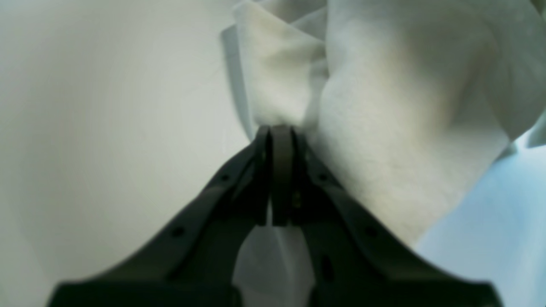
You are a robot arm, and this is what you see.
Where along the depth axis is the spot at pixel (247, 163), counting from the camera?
Seen from the camera, the spot at pixel (247, 163) lies at a depth of 9.1cm.
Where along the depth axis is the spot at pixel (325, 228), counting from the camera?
Seen from the camera, the spot at pixel (325, 228) lies at a depth of 7.6cm.
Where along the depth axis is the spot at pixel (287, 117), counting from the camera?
Seen from the camera, the spot at pixel (287, 117) lies at a depth of 12.2cm.
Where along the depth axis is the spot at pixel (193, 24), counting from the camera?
Seen from the camera, the spot at pixel (193, 24) lies at a depth of 13.7cm.
